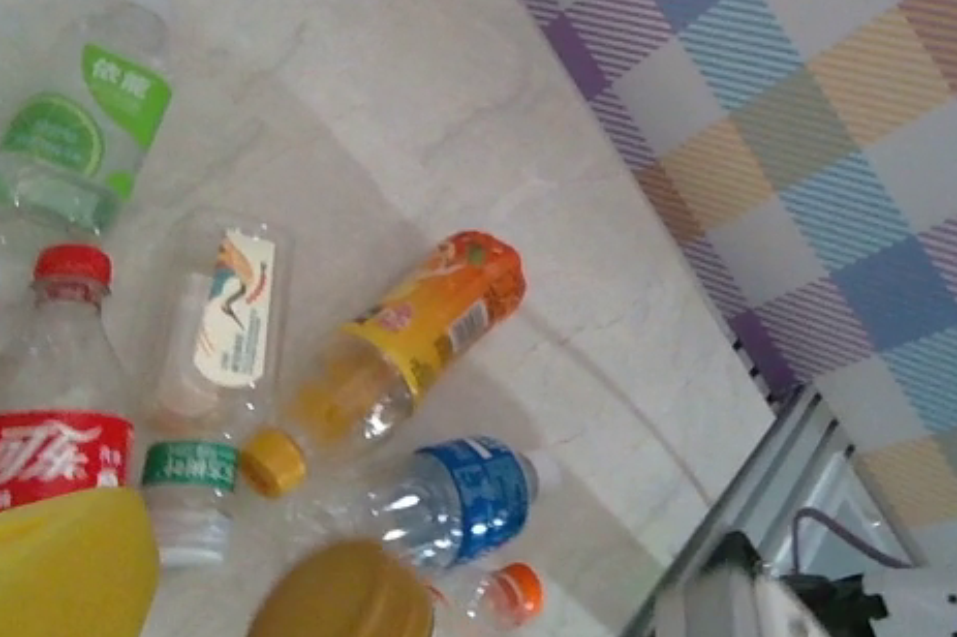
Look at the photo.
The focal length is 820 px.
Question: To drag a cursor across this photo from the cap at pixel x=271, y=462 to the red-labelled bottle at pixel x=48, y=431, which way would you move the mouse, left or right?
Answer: left

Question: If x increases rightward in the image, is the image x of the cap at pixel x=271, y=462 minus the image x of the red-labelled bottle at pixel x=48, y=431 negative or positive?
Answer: positive

